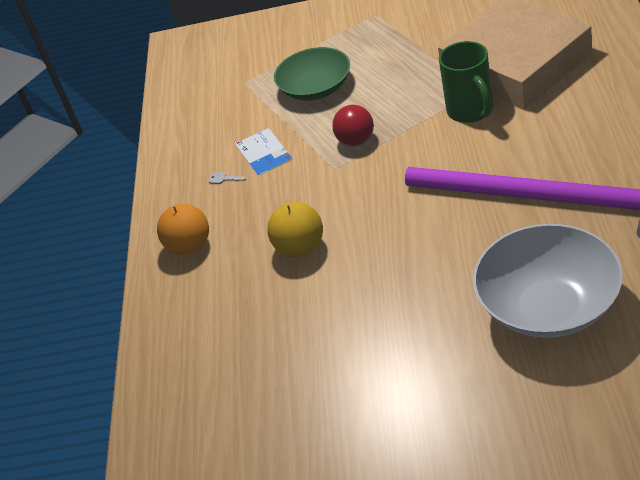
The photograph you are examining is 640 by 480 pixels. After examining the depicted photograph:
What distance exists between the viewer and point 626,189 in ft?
4.21

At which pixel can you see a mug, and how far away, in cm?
(467,83), 142.1 cm

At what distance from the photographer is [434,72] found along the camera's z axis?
156.3 cm

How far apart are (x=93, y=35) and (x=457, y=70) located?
7.195 feet

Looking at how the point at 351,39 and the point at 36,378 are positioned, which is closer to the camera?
the point at 351,39

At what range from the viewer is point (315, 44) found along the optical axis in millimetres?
1675

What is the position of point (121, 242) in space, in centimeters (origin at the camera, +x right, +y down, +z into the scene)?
(-48.8, 0.6, 264.7)

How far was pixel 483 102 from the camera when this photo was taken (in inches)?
57.09

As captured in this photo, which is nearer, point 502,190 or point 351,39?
point 502,190

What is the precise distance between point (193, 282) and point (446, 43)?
504mm

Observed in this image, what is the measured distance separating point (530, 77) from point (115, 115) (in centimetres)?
182.0

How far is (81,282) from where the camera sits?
101.31 inches

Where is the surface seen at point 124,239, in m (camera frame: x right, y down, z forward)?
(-0.482, -0.001, 2.653)

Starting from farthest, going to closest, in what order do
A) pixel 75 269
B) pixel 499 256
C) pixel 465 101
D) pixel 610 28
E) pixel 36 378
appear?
1. pixel 75 269
2. pixel 36 378
3. pixel 610 28
4. pixel 465 101
5. pixel 499 256

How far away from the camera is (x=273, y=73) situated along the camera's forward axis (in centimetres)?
164.2

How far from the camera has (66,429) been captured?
2261 mm

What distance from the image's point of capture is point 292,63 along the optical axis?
5.284ft

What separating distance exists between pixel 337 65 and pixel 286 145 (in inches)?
6.68
